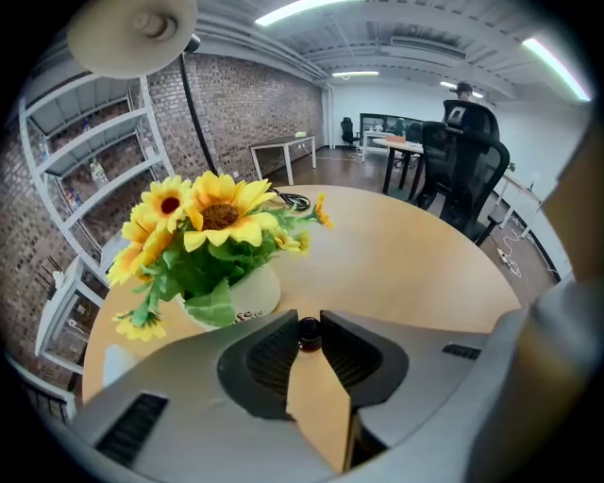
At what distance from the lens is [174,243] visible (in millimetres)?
74

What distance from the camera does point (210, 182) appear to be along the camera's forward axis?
10.6 centimetres

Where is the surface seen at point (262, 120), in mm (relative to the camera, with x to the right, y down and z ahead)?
(-833, -2293, 2263)

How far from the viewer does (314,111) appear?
3.815 m

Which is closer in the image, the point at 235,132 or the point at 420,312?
the point at 420,312

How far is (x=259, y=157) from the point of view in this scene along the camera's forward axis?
8.255 feet

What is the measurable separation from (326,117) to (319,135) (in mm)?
806

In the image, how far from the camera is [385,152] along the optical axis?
4.257 metres

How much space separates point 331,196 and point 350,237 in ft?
0.588

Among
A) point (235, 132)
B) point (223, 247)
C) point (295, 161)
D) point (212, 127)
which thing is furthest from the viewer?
point (295, 161)

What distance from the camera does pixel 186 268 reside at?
82 millimetres

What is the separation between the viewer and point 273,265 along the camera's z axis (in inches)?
9.56

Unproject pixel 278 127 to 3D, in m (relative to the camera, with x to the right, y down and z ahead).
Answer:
(-0.598, -2.470, 2.720)

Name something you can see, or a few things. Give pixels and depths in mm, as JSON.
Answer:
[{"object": "flower pot", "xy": [249, 293], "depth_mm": 142}]

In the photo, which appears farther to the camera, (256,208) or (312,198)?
(312,198)

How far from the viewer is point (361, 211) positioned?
0.341 metres

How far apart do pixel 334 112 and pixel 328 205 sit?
230.83 inches

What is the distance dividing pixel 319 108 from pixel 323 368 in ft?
20.099
